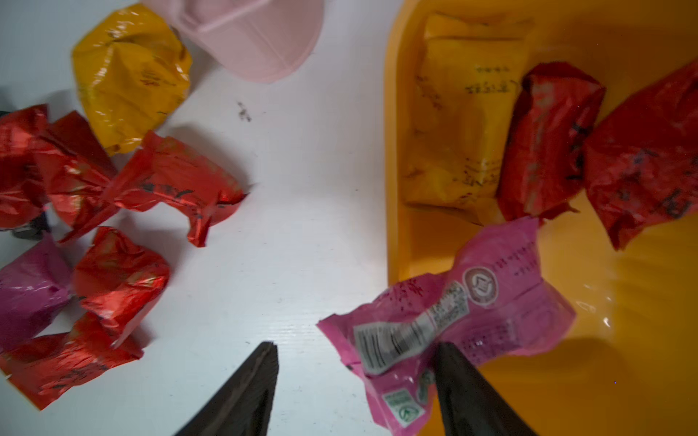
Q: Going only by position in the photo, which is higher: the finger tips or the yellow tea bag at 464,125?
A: the yellow tea bag at 464,125
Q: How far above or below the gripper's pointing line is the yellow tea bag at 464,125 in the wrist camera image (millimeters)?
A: 71 millimetres up
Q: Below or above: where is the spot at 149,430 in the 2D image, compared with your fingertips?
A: below
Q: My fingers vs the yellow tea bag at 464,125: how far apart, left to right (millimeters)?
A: 58 millimetres to the right
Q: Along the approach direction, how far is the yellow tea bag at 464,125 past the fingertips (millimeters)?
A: 70 millimetres
